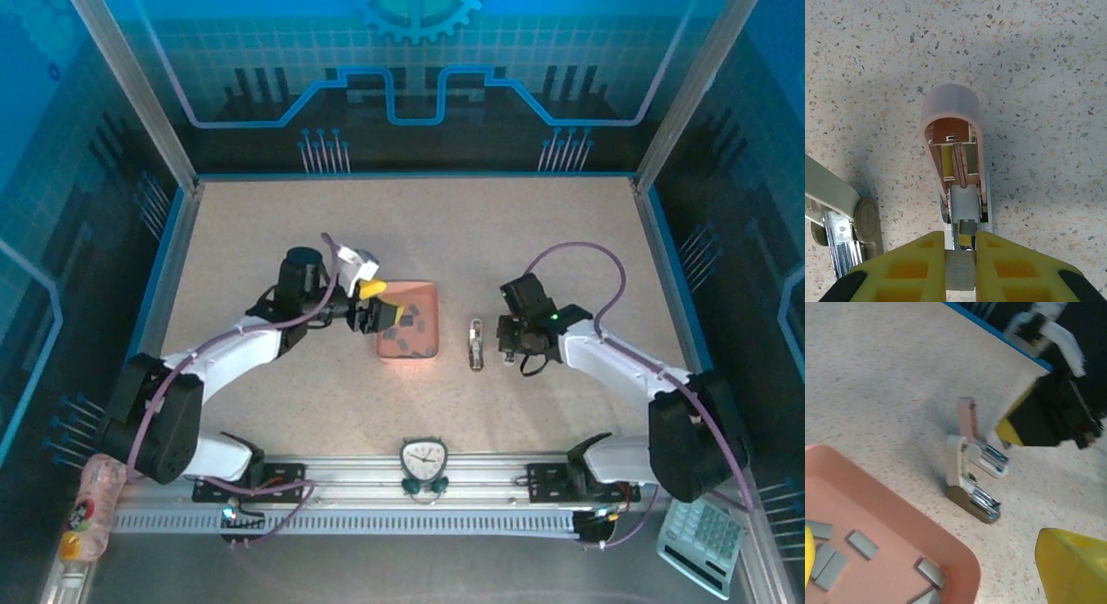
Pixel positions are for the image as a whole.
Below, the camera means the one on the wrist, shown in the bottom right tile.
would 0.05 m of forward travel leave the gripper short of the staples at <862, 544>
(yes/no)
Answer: yes
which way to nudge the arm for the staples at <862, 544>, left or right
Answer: My answer: left.
